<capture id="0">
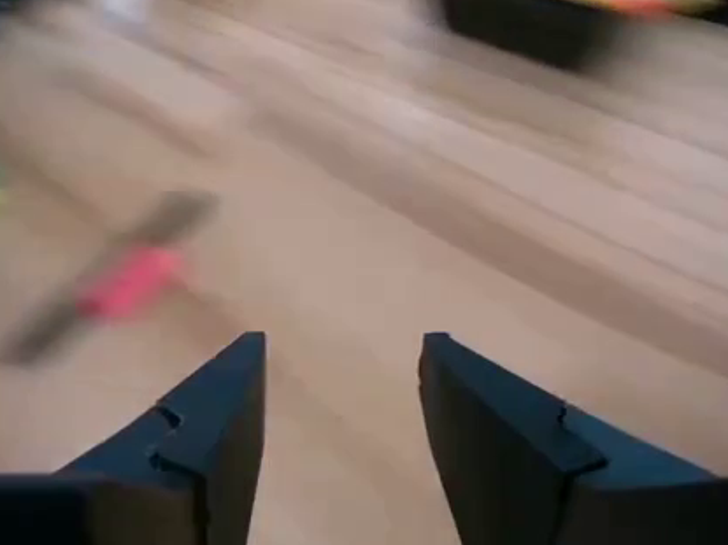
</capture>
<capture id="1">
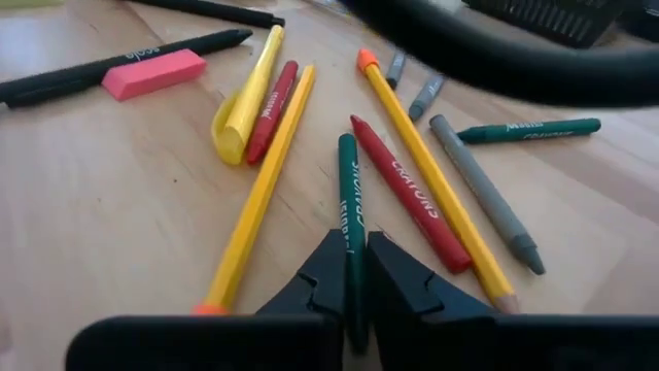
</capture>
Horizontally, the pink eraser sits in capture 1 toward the left.
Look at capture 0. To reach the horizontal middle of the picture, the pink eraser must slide right.
